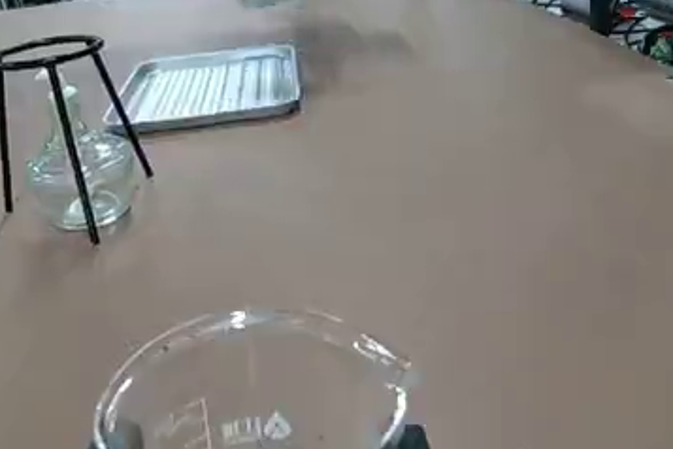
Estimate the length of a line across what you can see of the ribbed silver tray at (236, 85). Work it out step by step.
True size ≈ 19.6 cm
Edges: (121, 99), (299, 78)
Size in the image = √((299 - 121)² + (99 - 78)²) = 179 px
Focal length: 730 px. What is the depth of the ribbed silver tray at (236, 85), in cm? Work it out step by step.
Depth = focal length × true size / size in the image = 730 × 19.6 / 179 = 79.9 cm
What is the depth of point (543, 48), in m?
0.83
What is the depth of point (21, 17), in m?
1.54
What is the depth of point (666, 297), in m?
0.37
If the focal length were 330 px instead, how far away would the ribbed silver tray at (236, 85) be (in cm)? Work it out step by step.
Depth = focal length × true size / size in the image = 330 × 19.6 / 179 = 36.1 cm
